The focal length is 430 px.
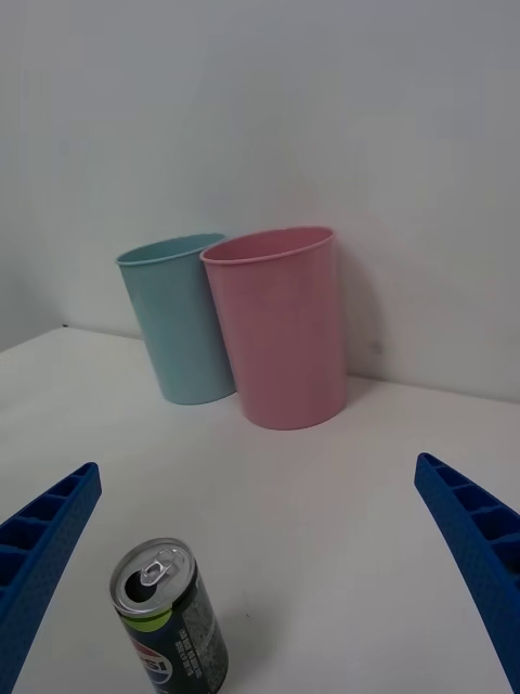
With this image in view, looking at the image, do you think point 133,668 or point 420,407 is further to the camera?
point 420,407

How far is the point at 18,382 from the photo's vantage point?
843 millimetres

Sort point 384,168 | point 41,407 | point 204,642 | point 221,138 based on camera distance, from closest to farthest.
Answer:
point 204,642 < point 384,168 < point 221,138 < point 41,407

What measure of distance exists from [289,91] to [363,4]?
0.369 feet

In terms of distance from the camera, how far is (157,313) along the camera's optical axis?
583 millimetres

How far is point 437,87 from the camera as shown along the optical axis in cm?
41.9

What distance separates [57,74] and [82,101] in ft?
0.236

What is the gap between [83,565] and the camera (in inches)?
15.74

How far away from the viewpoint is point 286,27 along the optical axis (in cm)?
47.8

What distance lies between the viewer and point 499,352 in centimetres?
49.6

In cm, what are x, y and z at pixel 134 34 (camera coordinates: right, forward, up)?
(-17.3, 60.4, 45.4)

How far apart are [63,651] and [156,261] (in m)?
0.412

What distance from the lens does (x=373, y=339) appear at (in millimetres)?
587

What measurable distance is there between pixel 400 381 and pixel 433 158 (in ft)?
0.933

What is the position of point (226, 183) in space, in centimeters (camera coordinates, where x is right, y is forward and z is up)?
(-4.2, 61.7, 24.2)

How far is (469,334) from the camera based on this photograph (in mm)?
507

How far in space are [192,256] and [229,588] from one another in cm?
38.2

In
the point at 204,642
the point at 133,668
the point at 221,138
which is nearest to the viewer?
the point at 204,642

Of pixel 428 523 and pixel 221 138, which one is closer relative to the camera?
pixel 428 523

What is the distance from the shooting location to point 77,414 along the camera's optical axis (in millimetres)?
675

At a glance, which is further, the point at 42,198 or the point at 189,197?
the point at 42,198

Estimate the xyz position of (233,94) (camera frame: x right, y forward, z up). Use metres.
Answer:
(-0.029, 0.552, 0.334)

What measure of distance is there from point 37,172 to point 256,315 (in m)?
0.708
